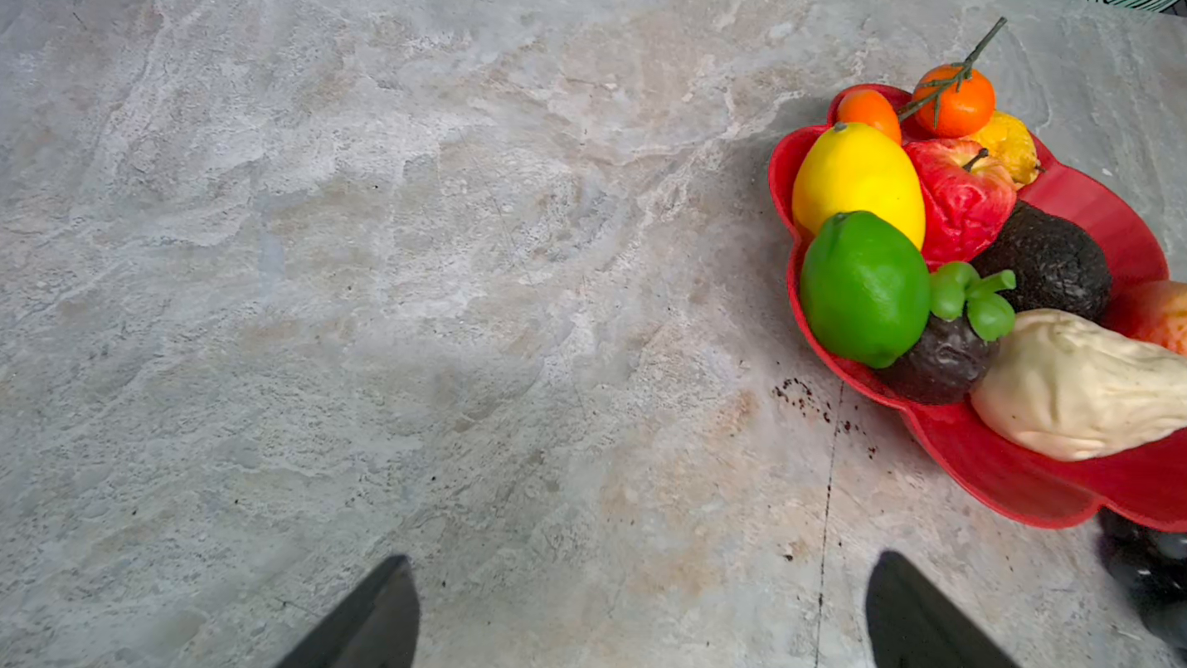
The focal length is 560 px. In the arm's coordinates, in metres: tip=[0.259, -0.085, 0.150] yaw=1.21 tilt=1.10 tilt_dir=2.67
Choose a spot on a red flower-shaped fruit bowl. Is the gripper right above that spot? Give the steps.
Red flower-shaped fruit bowl: pixel (1160, 481)
Spot straight below the gripper: (557, 638)
Offset right in the image ≈ 0.267 m
Offset up in the image ≈ 0.053 m
Image right, in the arm's axes = (cos(yaw), sin(yaw)) = (cos(1.21), sin(1.21)) = (0.353, 0.936)
Image up, in the arm's axes = (-sin(yaw), cos(yaw)) = (-0.936, 0.353)
Move = offset right × image right + offset up × image up = 0.267 × (0.353, 0.936) + 0.053 × (-0.936, 0.353) = (0.045, 0.269) m
Target = tip + move = (0.259, -0.085) + (0.045, 0.269) = (0.304, 0.184) m
Distance to move = √(0.045² + 0.269²) = 0.273 m
Lined up (within 0.02 m)? 0.273 ≥ 0.02, so no
